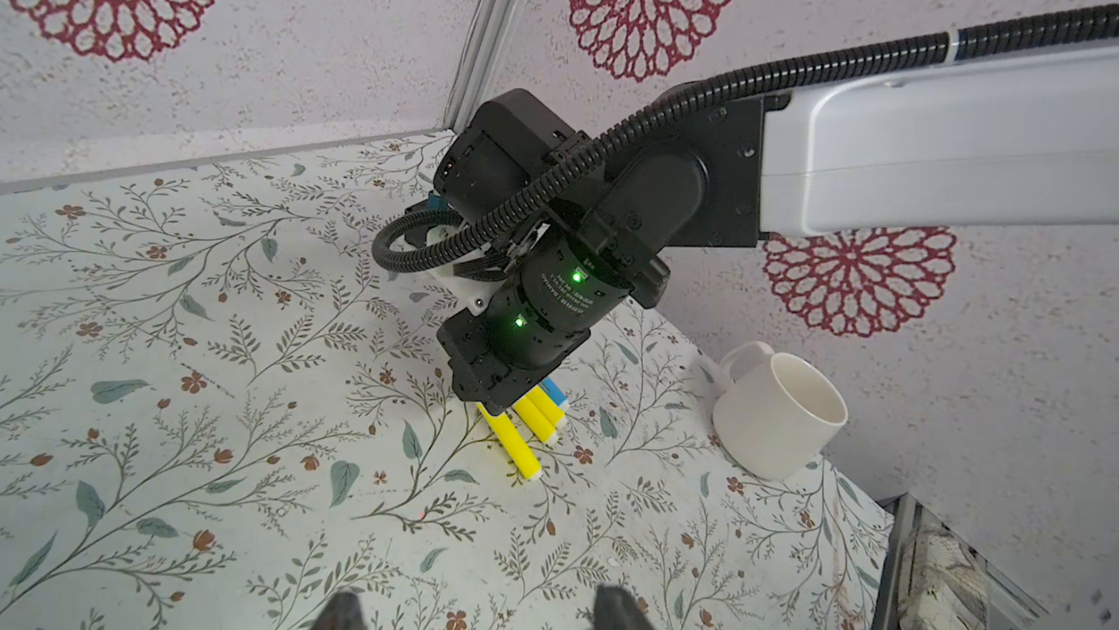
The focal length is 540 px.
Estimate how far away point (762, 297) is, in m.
0.67
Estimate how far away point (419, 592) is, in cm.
34.0
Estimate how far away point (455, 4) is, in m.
0.71
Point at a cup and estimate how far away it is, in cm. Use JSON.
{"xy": [781, 413], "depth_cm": 49.9}
